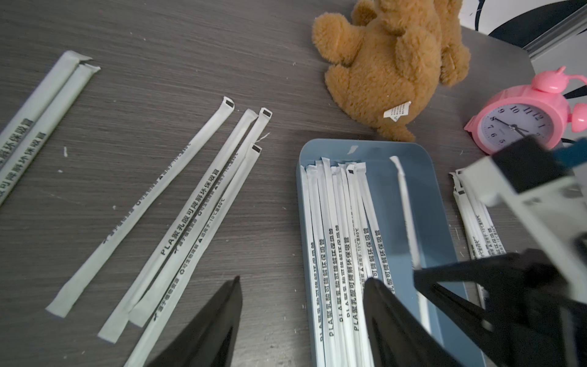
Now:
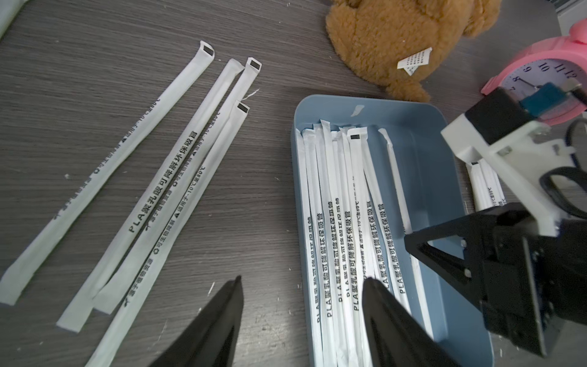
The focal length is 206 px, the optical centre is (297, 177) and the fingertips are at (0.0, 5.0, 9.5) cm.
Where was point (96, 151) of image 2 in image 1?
[138, 187]
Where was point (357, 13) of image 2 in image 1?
[350, 72]
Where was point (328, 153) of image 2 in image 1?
[328, 185]
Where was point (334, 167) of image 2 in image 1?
[334, 198]
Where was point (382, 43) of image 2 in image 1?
[371, 97]
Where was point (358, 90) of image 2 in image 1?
[353, 131]
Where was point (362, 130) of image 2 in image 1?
[359, 165]
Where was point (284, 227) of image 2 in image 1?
[290, 252]
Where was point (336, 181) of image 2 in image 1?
[336, 210]
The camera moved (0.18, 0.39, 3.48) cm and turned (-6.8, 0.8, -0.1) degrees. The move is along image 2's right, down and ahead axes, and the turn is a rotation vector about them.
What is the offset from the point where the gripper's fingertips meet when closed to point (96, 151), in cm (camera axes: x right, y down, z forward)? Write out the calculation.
Match in image 1: (138, 187)
Lens distortion: small
Without the rotation = (138, 187) rotated by (6.8, -0.8, 0.1) degrees = (133, 162)
Parallax in x = 133 - 96 = 37 px
Pixels from centre = 133 - 297 = -164 px
Depth = (focal length * move right - pixels from centre * move ahead) / parallax = (206 * 0.18 - (-164) * 3.48) / 37 = (37.08 - (-570.72)) / 37 = 607.8 / 37 = 16.4 cm
Right of the camera ≈ -16.1 cm
Down from the camera ≈ -1.9 cm
Offset = (right, down, depth) - fingertips = (-16.1, -1.9, 16.4) - (0.0, 5.0, 9.5) = (-16.1, -6.9, 6.9) cm
Would the fingertips close on that exact spot? no
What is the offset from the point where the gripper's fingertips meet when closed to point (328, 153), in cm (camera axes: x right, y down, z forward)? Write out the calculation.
Match in image 1: (328, 185)
Lens distortion: small
Without the rotation = (328, 185) rotated by (6.8, -0.8, 0.1) degrees = (325, 161)
Parallax in y = 161 - 153 = 8 px, too small to triangulate
Depth by eye ≈ 21.8 cm
Right of the camera ≈ 3.2 cm
Down from the camera ≈ -2.4 cm
Offset = (right, down, depth) - fingertips = (3.2, -2.4, 21.8) - (0.0, 5.0, 9.5) = (3.2, -7.4, 12.3) cm
Would the fingertips close on that exact spot? no
